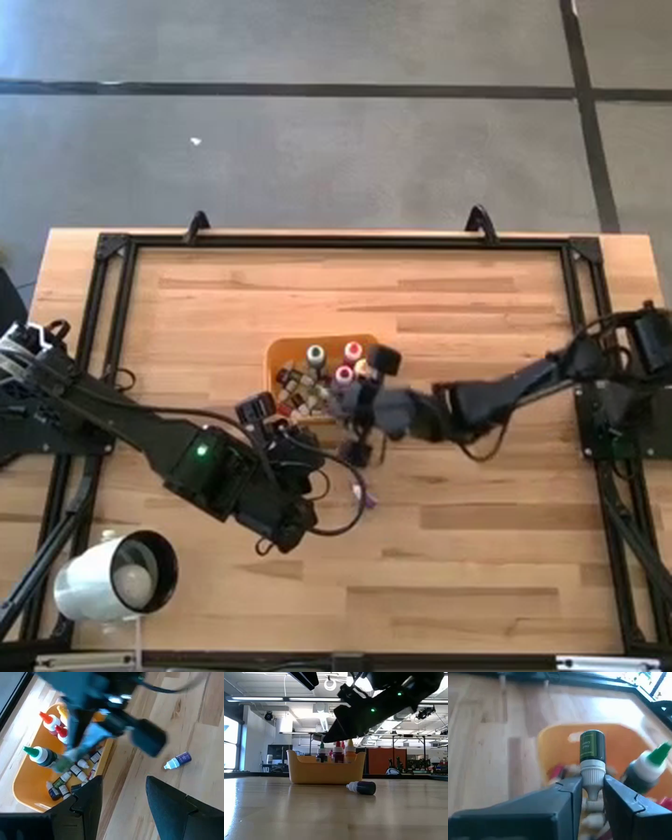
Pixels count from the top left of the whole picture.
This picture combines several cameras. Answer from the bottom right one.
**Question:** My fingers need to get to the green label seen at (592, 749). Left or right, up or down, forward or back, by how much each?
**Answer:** 1 millimeter left, 20 millimeters up, 8 millimeters forward

